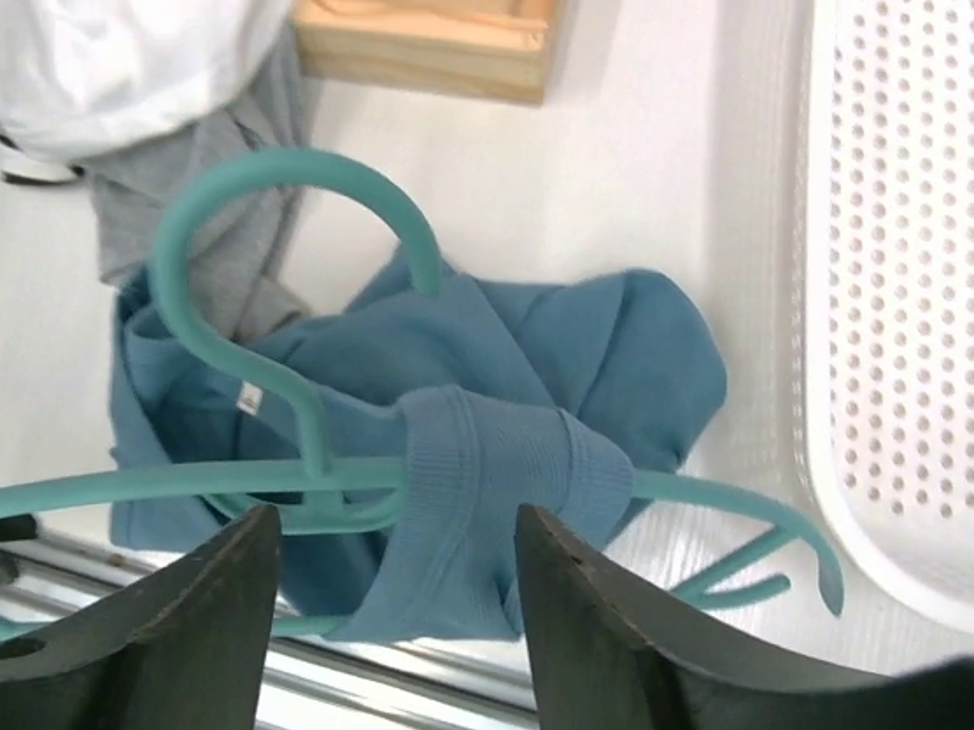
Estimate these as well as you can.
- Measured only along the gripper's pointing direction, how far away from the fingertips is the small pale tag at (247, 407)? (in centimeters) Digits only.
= 15.3
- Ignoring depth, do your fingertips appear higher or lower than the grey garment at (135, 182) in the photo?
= lower
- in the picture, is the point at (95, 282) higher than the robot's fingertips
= yes
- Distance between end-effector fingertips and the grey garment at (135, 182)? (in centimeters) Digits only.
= 30.3
